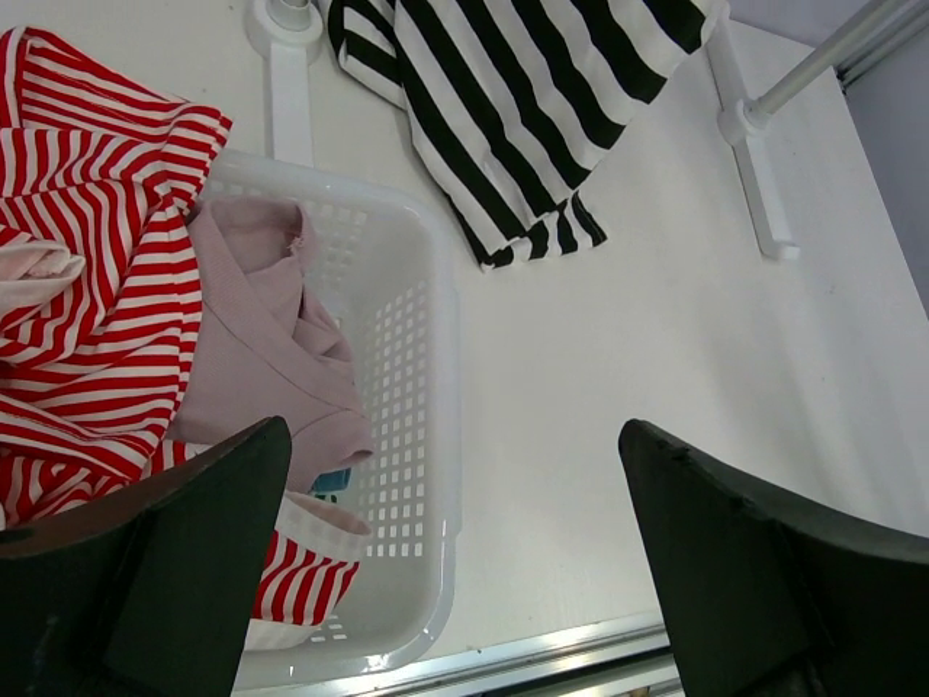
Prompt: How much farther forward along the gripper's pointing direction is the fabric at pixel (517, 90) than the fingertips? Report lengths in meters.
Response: The fabric at pixel (517, 90) is 0.347 m ahead.

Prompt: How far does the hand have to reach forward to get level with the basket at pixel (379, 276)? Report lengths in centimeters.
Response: Estimated 20.5 cm.

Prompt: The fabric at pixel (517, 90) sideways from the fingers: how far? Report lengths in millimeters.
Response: Estimate: 38 mm to the right.

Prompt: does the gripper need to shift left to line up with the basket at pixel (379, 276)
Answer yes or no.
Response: Yes.

